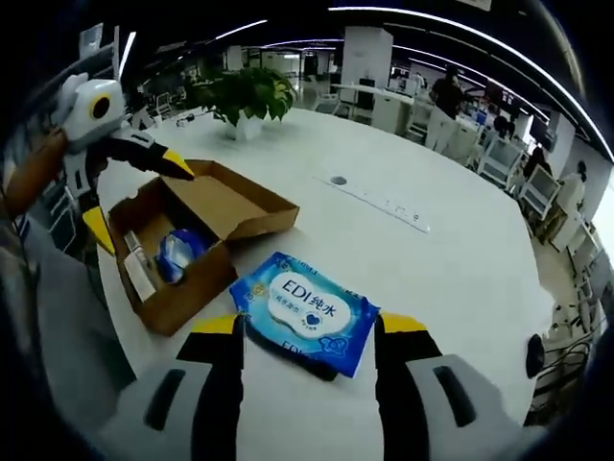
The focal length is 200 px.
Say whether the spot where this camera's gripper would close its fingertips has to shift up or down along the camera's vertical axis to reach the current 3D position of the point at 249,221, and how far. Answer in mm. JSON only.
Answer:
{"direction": "up", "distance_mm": 63}

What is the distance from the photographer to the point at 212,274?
0.809 ft

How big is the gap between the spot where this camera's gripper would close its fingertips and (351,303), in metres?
0.129

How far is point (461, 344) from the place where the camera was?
21.4 centimetres

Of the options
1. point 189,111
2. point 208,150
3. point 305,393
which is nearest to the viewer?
point 305,393

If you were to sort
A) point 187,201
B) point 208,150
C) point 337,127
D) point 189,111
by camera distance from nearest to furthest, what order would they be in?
point 187,201
point 208,150
point 337,127
point 189,111

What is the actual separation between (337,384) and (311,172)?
1.580ft

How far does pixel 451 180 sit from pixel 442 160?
170 millimetres

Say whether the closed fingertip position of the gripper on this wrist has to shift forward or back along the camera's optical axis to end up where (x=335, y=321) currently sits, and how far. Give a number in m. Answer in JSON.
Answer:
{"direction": "forward", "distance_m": 0.093}

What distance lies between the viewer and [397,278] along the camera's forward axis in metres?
0.310

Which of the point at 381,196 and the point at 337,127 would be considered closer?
the point at 381,196

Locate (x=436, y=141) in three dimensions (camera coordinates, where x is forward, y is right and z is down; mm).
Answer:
(2068, 1669, -1106)

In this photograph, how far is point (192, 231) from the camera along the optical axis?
0.972 feet

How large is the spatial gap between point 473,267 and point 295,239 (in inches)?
15.13

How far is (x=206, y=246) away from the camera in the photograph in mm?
285

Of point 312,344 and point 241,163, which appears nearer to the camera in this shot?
point 312,344

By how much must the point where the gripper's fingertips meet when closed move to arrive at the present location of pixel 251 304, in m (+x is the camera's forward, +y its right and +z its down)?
(0.106, -0.082, 0.042)

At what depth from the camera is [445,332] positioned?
0.234 m

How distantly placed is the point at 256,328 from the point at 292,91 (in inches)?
30.71

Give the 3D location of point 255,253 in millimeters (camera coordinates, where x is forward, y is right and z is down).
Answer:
(338, -90, 45)

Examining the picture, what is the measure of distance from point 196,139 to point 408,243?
35.34 inches

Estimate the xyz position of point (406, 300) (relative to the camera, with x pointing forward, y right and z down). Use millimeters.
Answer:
(281, 156, 117)

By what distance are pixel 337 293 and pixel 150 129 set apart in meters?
1.729

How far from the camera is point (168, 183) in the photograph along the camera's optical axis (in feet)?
1.094

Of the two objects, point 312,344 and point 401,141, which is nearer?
point 312,344

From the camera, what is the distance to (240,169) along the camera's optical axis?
539 mm

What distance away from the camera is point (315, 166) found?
0.558 meters
